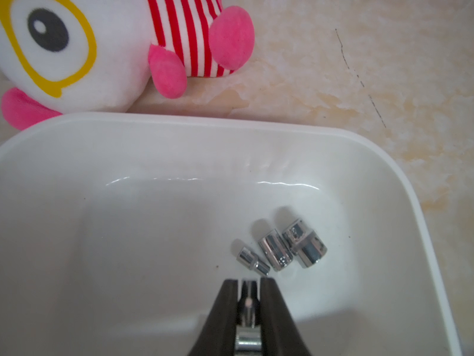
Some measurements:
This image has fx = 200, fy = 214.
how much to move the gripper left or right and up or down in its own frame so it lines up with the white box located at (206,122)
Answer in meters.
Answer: The gripper should go 0.025 meters left and 0.059 meters up.
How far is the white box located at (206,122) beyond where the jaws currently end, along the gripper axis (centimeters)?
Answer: 6.4 centimeters along the approach axis.
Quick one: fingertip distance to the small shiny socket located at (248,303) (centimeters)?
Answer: Around 1.7 centimeters, I'd say.
